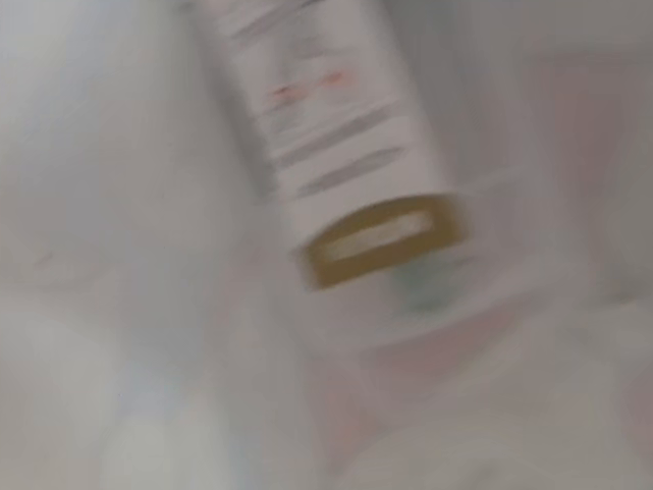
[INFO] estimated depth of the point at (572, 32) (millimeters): 127
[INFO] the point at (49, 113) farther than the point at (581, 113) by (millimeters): 24
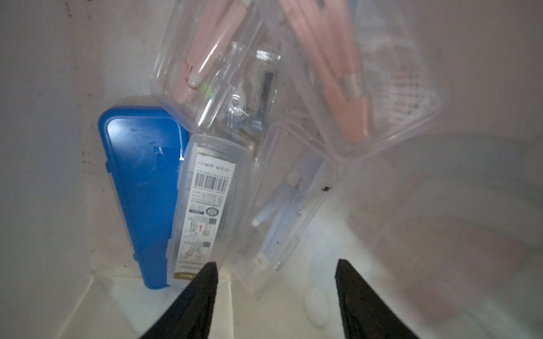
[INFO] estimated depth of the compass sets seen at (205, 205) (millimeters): 127
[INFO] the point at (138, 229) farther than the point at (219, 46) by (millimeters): 40
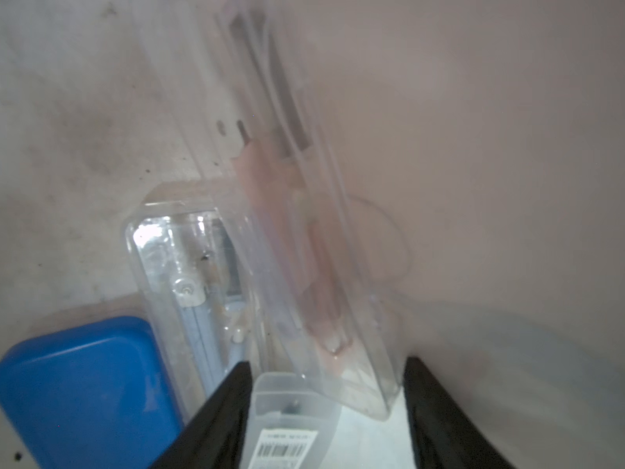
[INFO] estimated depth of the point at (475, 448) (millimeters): 61
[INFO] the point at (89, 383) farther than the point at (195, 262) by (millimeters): 24
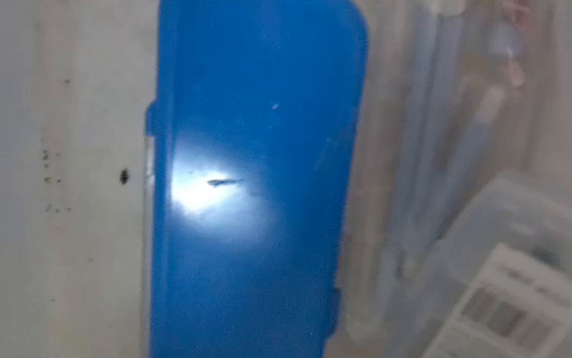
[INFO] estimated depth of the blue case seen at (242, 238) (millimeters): 138
